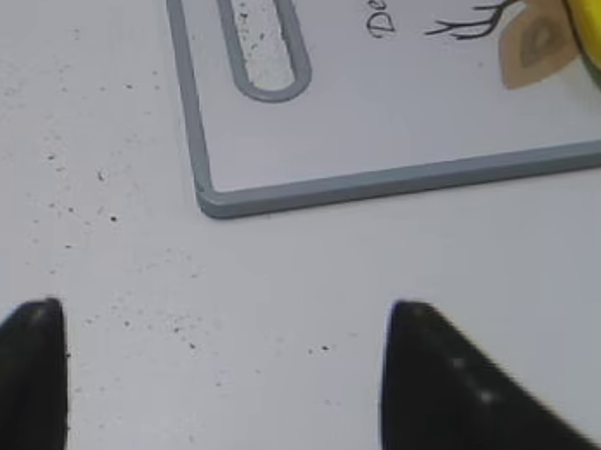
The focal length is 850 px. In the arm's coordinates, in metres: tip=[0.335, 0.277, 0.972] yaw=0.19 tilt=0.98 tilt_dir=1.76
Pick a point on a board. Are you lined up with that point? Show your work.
Board: at (413, 139)
Going straight down, the gripper lands: below the picture
Gap right in the picture ~ 0.095 m
Gap up in the picture ~ 0.193 m
Picture right, in the arm's axes = (cos(yaw), sin(yaw)) = (cos(0.19), sin(0.19)) = (0.982, 0.189)
Picture up, in the arm's axes = (-sin(yaw), cos(yaw)) = (-0.189, 0.982)
Move = gap right * picture right + gap up * picture up = 0.095 * (0.982, 0.189) + 0.193 * (-0.189, 0.982) = (0.057, 0.207) m
Goal = tip + move = (0.335, 0.277) + (0.057, 0.207) = (0.392, 0.484) m
Length of the move = sqrt(0.057**2 + 0.207**2) = 0.215 m
Lined up (within 0.02 m)? 0.215 >= 0.02, so no
